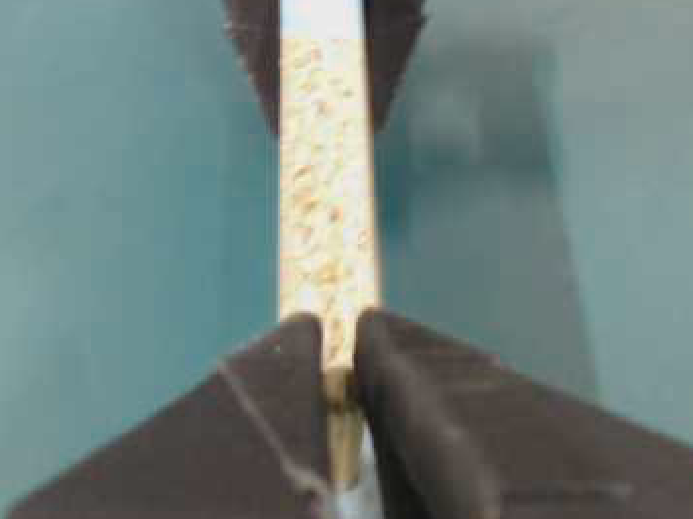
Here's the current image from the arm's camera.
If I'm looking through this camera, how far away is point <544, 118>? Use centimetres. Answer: 25.6 centimetres
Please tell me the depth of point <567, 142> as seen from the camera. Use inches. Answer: 9.9 inches
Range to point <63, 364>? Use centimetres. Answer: 22.6 centimetres
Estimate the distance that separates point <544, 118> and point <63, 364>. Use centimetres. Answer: 10.5 centimetres
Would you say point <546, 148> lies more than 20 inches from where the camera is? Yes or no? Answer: No
